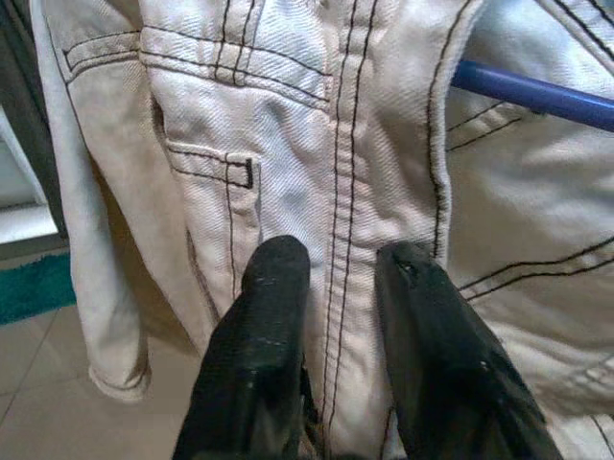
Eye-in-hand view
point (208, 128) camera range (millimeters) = 104
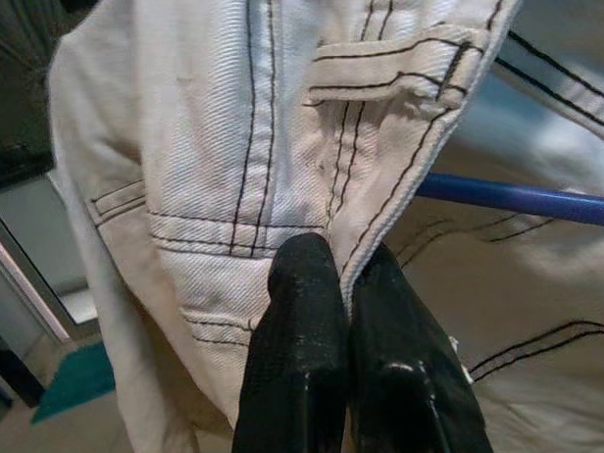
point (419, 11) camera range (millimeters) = 72
